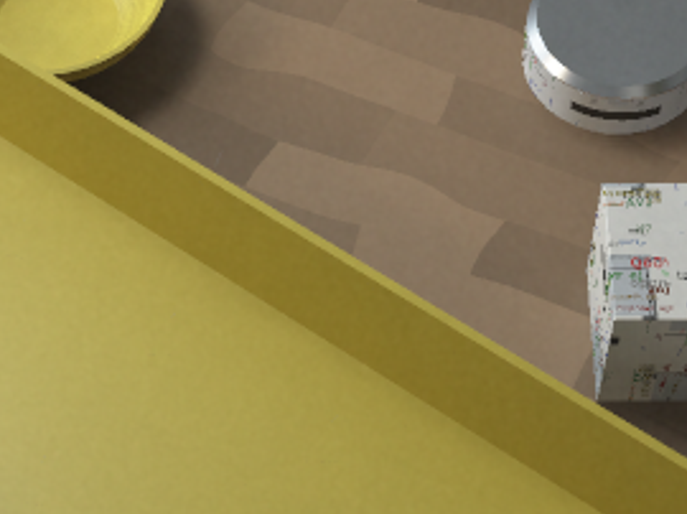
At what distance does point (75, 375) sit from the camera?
0.80 m

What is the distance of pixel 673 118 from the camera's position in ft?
2.86

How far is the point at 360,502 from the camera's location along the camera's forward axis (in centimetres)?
76.9

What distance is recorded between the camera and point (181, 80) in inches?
35.27
